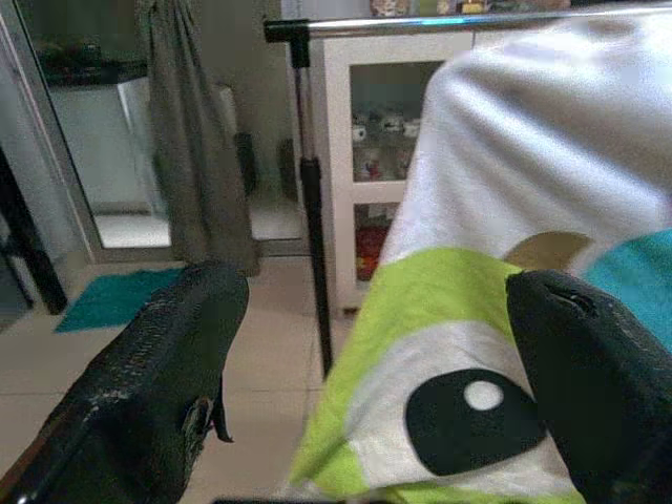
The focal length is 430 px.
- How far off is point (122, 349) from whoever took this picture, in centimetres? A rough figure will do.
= 7
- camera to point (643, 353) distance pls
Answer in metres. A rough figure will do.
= 0.06
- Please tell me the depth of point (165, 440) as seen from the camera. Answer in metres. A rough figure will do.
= 0.06
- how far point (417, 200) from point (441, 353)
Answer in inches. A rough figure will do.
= 4
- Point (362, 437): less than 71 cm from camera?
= Yes.
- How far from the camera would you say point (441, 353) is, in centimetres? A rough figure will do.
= 27
